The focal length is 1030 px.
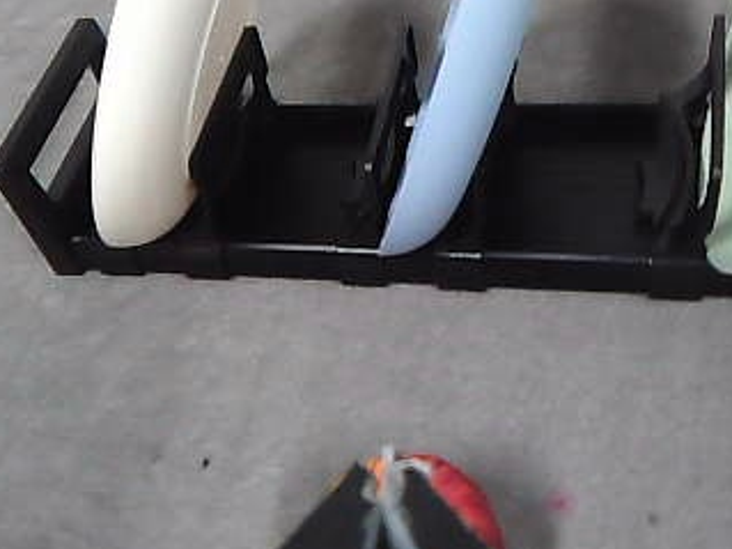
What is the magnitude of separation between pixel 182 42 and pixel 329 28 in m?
0.25

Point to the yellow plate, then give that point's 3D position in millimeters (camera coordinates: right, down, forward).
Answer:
[177,33], at (-74, -96, 414)

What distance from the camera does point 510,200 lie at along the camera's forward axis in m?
0.53

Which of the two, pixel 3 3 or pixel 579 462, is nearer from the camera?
pixel 579 462

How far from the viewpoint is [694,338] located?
462 millimetres

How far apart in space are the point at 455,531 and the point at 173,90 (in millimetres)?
344

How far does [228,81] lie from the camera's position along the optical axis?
1.706 feet

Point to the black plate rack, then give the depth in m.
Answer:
[306,198], 0.557 m

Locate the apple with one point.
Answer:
(464, 499)

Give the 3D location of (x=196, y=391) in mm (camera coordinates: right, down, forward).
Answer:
(-81, 56, 496)

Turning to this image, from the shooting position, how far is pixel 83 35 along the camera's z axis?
1.858 feet

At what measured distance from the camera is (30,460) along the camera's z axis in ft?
1.60

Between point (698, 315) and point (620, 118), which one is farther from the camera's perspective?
point (620, 118)

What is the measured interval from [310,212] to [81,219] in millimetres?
121

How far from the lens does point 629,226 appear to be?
503 mm

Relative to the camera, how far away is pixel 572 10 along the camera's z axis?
622mm

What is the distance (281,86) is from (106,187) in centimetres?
22.2

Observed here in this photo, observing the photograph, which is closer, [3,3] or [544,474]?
[544,474]

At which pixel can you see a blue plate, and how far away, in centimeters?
(469, 28), 37.1 centimeters

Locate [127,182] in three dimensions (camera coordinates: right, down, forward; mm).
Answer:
(-99, -38, 434)

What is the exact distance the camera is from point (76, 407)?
1.651ft
